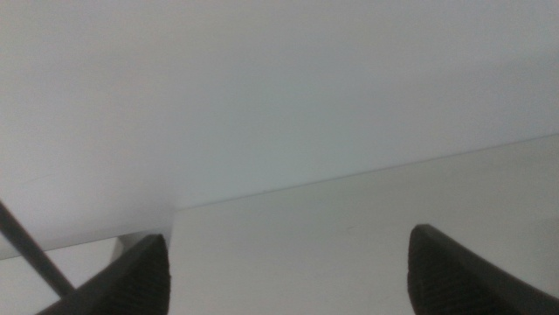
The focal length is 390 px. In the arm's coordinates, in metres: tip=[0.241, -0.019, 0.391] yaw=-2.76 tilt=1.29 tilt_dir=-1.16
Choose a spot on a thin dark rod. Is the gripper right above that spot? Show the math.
Thin dark rod: at (31, 254)
Going straight down, the gripper lands: below the image
Offset right in the image ≈ -0.295 m
Offset up in the image ≈ 0.199 m
Image right, in the arm's axes = (cos(yaw), sin(yaw)) = (cos(-2.76), sin(-2.76)) = (-0.928, -0.372)
Image up, in the arm's axes = (-sin(yaw), cos(yaw)) = (0.372, -0.928)
Move = offset right × image right + offset up × image up = -0.295 × (-0.928, -0.372) + 0.199 × (0.372, -0.928) = (0.348, -0.075) m
Target = tip + move = (0.241, -0.019) + (0.348, -0.075) = (0.589, -0.094) m
Length of the move = √(0.348² + (-0.075)²) = 0.356 m
Lined up (within 0.02 m)? 0.356 ≥ 0.02, so no
